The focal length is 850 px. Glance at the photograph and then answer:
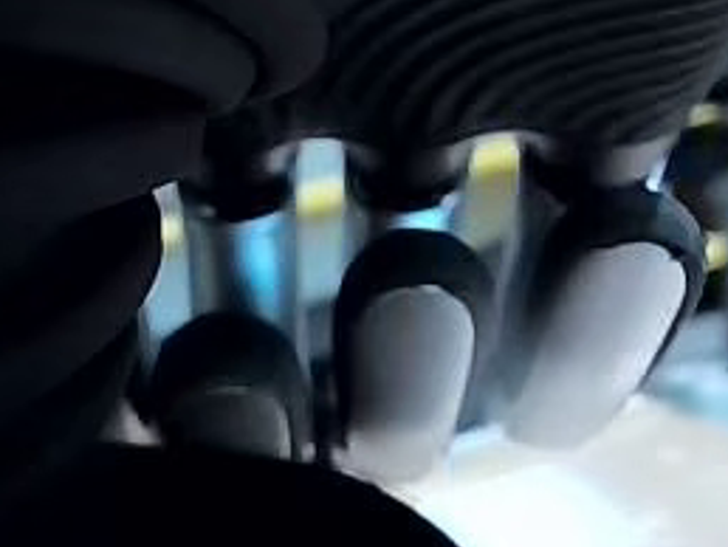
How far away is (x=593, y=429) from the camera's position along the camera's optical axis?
12.1 centimetres

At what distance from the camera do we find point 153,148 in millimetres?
64

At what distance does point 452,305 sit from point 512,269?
0.45 inches

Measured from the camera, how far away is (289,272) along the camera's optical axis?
0.12m

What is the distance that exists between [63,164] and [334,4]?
2.8cm

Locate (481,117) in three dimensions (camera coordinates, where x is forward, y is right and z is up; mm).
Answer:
(97, 12, 16)

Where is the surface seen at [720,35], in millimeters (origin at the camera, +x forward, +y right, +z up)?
(90, 33, 21)

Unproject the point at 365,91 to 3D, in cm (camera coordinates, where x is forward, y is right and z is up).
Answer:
(9.1, 0.0, 1.8)

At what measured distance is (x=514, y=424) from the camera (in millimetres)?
120

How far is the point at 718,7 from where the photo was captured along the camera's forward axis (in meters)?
0.09

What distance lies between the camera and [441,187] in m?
0.11

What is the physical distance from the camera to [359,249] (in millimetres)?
114

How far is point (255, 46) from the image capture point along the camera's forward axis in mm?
69

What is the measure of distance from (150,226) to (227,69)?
0.049 feet

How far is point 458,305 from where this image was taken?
11.0cm
